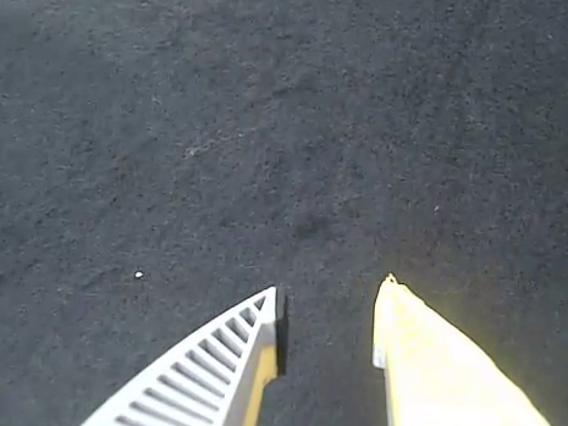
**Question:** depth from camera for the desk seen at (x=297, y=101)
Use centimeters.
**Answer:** Roughly 21.4 cm

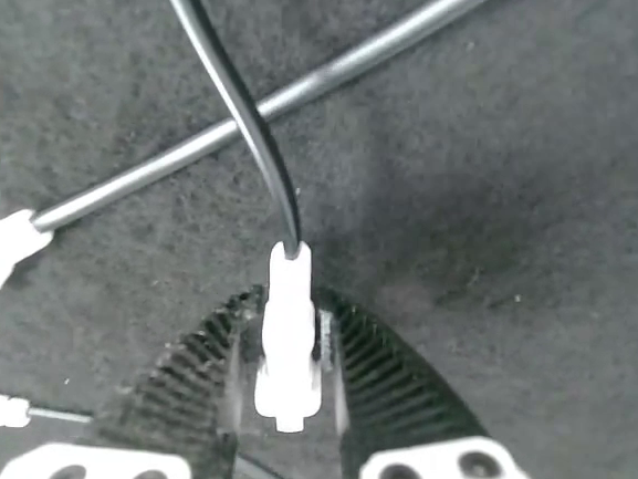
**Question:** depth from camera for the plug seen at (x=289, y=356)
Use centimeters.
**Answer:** Roughly 11.4 cm

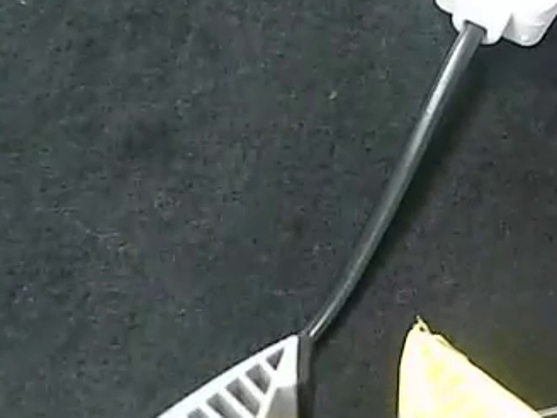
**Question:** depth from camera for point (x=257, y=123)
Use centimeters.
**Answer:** Roughly 17.6 cm

